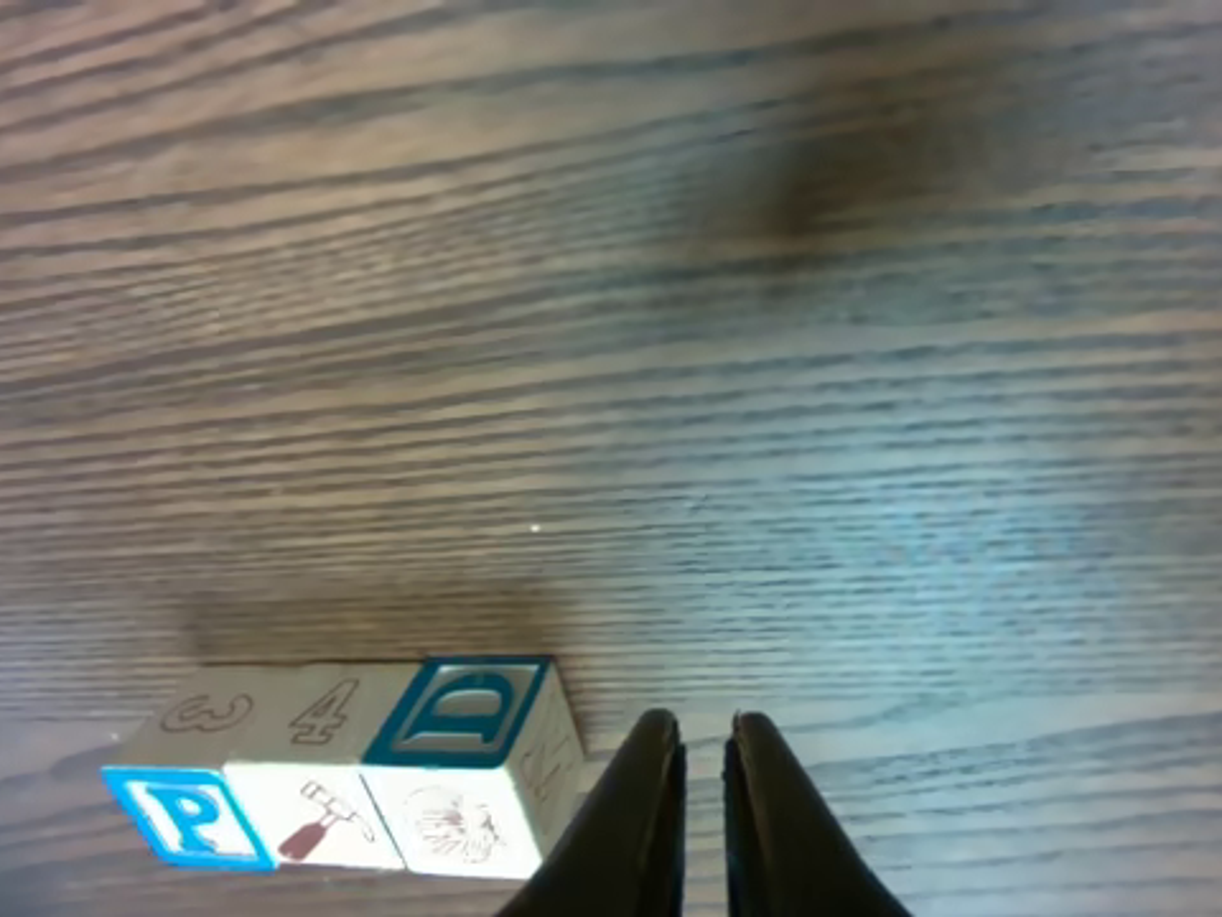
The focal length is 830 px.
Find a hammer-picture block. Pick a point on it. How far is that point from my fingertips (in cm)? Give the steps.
Where the fingertips would meet: pixel (698, 758), depth ≈ 9.5 cm
Hammer-picture block: pixel (370, 765), depth ≈ 15.1 cm
Forward = object depth - fingertip depth = 15.1 - 9.5 = 5.6 cm
Right of the fingertips ≈ -6.1 cm
Down from the fingertips ≈ 2.2 cm
Total distance = √(forward² + right² + down²) = √(5.6² + (-6.1)² + 2.2²) = 8.6 cm
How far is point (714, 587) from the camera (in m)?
0.155
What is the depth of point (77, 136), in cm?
13.4
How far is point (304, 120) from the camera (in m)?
0.126
